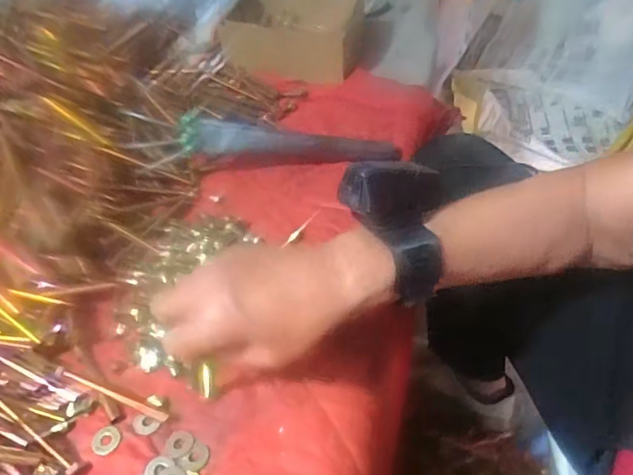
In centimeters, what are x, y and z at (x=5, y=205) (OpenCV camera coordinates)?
(-31.2, -3.2, 51.1)

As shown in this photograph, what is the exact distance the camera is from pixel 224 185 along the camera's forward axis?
56.5cm

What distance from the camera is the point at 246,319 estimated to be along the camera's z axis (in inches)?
11.25

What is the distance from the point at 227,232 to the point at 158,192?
0.361 ft

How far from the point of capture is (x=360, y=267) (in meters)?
0.297

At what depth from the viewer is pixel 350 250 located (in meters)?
0.306

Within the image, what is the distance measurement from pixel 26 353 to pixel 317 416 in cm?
25.9

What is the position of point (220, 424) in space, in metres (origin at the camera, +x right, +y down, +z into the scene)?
(-0.076, 0.150, 0.385)

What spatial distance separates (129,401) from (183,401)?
0.136ft

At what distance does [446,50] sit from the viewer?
1208 mm

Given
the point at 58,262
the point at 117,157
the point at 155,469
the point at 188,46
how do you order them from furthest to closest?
the point at 188,46 → the point at 117,157 → the point at 58,262 → the point at 155,469

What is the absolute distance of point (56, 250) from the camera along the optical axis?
19.52 inches

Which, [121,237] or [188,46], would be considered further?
[188,46]

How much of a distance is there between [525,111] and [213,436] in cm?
119.3

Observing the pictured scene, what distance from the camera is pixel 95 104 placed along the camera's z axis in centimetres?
58.5

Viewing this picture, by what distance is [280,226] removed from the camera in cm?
52.8

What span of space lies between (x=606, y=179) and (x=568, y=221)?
1.51 inches

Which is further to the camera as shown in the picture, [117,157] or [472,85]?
[472,85]

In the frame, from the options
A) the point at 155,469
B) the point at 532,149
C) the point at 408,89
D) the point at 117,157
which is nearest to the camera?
the point at 155,469

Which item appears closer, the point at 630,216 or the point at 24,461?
the point at 630,216

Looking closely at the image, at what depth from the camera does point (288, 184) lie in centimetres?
55.9

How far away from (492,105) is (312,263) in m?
1.007

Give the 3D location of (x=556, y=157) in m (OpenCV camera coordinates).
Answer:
(0.594, -0.198, 1.191)
